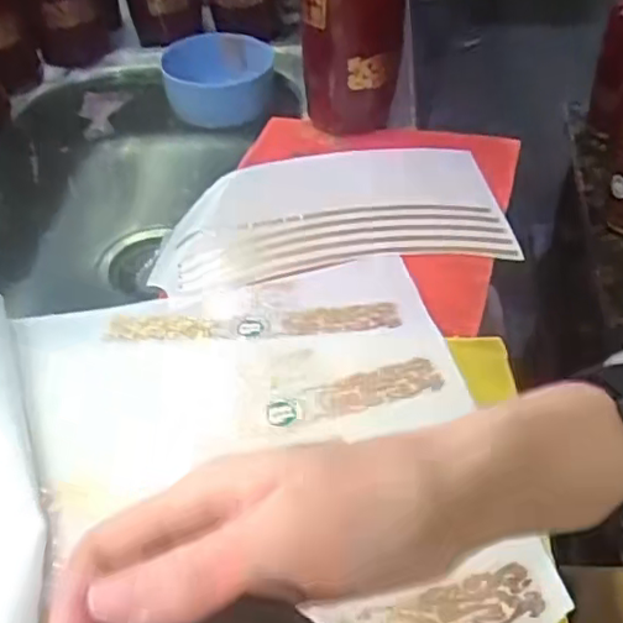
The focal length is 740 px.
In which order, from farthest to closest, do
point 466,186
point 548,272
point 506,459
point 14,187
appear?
point 548,272
point 14,187
point 466,186
point 506,459

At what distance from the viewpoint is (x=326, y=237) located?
0.538m

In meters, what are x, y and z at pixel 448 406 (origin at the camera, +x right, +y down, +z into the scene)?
(0.077, 0.054, 0.418)

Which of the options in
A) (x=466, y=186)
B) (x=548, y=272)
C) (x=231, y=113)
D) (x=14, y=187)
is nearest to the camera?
(x=466, y=186)

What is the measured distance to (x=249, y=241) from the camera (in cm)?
54.1

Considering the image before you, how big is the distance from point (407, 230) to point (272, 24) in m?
0.413

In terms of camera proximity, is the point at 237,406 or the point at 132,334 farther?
the point at 132,334

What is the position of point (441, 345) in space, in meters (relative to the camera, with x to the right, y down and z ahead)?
(0.080, 0.021, 0.452)

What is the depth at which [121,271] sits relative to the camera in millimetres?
676

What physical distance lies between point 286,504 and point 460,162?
1.494ft

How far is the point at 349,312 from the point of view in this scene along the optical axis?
484 mm

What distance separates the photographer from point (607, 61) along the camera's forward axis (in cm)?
89.2

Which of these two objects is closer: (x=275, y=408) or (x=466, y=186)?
(x=275, y=408)

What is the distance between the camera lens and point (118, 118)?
77.6 centimetres

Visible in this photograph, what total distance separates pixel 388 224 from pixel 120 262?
269 mm

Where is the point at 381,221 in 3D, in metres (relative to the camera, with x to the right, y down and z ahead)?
(0.051, -0.066, 0.544)

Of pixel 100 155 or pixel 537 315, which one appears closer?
pixel 100 155

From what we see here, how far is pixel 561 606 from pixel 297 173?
0.394 m

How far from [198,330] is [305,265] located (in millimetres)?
93

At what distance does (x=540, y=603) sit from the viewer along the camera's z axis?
0.336 metres

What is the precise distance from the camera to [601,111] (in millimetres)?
920

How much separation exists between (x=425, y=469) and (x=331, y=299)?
279 millimetres

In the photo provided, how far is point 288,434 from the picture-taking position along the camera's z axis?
0.412 metres
